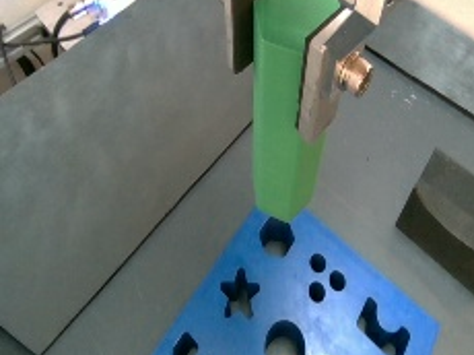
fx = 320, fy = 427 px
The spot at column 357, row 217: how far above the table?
0.0 centimetres.
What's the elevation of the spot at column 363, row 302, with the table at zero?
5.0 centimetres.
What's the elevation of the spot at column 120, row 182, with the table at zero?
5.6 centimetres.
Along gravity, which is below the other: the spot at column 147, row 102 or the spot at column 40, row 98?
The spot at column 147, row 102.
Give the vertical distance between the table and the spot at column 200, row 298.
5.0 centimetres.
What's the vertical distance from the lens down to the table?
41.3 centimetres.
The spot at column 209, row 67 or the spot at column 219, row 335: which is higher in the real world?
The spot at column 209, row 67.
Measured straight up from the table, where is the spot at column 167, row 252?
0.0 centimetres.
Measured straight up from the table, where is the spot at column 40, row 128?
12.9 centimetres.
